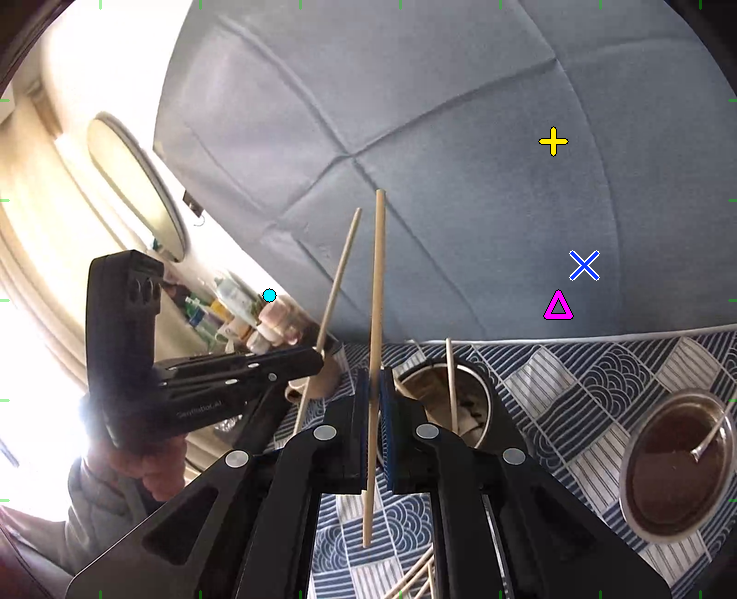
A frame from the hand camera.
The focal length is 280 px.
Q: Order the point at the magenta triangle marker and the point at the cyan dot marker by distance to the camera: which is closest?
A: The point at the magenta triangle marker.
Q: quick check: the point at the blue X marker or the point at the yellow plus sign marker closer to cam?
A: The point at the yellow plus sign marker.
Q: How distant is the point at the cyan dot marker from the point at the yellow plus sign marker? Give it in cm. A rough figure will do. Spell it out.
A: Sixty-four centimetres.
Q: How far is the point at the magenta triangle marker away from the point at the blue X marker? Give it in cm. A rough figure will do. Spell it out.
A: Seven centimetres.
